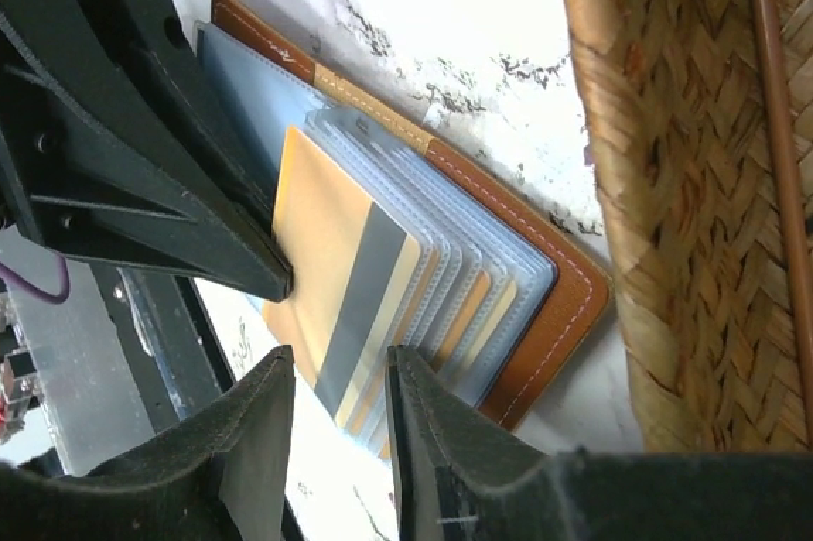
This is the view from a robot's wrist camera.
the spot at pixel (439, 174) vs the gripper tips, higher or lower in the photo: Higher.
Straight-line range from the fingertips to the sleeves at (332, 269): 0.026 m.
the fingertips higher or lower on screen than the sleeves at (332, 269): Lower.
